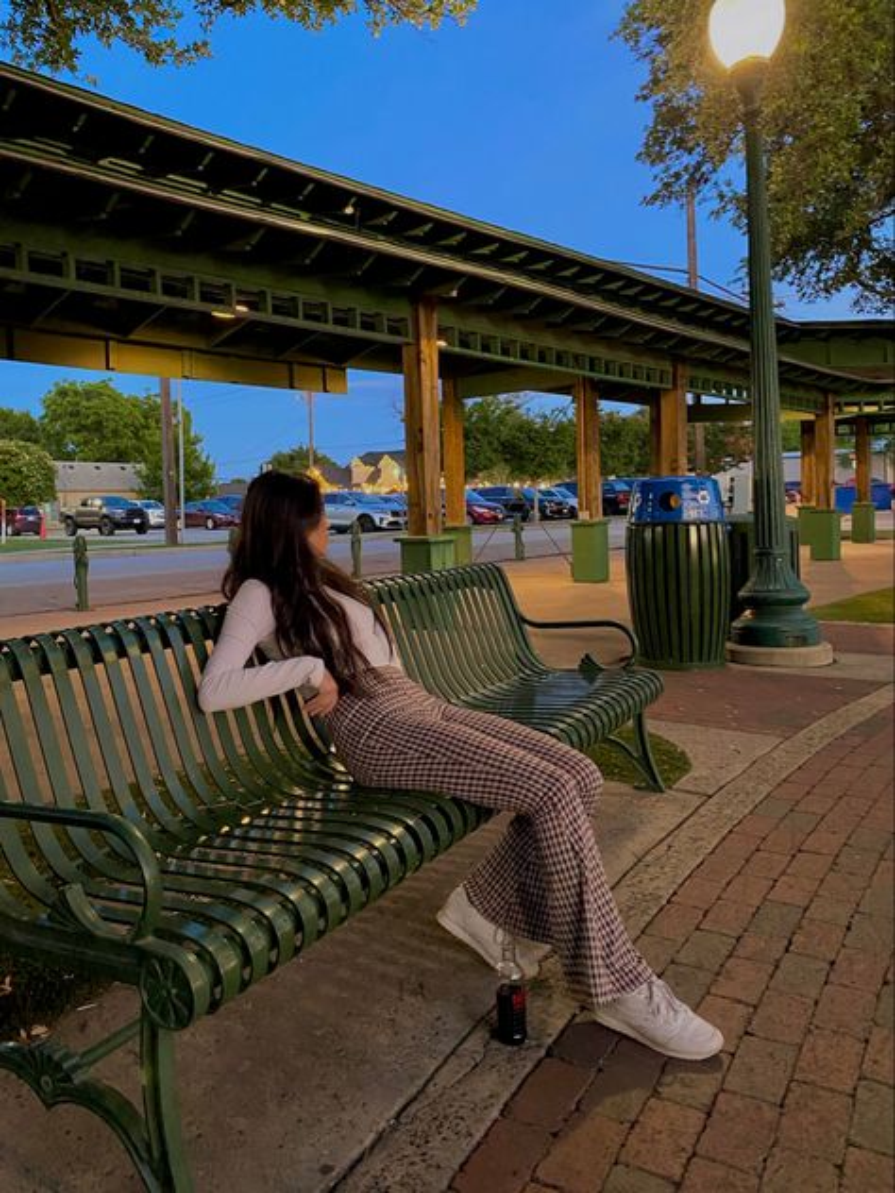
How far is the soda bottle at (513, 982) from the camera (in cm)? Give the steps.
Edge pixels: (508, 935), (508, 1046)
Physical span ≈ 27.3 cm
Span in pixels = 1046 - 935 = 111 px
Focal length ≈ 1010 px
Distance = focal length · physical span / span in pixels = 1010 · 27.3 / 111 = 248.4 cm
